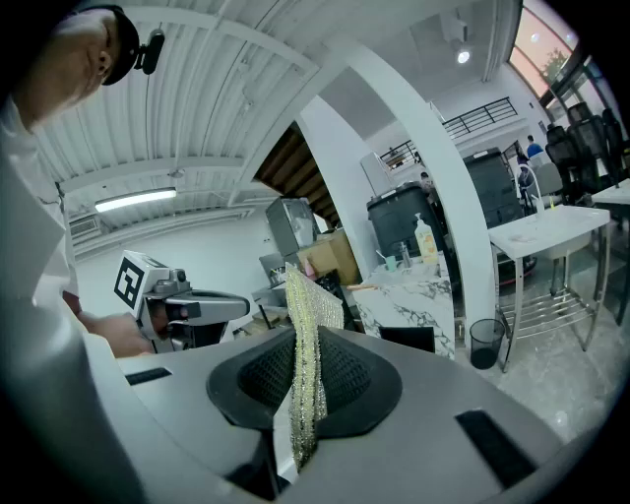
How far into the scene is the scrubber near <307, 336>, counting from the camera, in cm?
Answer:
It's 9.8 centimeters away.
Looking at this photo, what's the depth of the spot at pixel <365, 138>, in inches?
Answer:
182.3 inches.
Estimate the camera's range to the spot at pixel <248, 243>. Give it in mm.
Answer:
3485 millimeters from the camera.
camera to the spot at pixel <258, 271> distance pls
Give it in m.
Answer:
Looks like 3.487 meters.
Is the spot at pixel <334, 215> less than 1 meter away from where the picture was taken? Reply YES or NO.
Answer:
NO
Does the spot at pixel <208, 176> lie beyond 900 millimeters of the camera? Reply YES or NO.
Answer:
YES
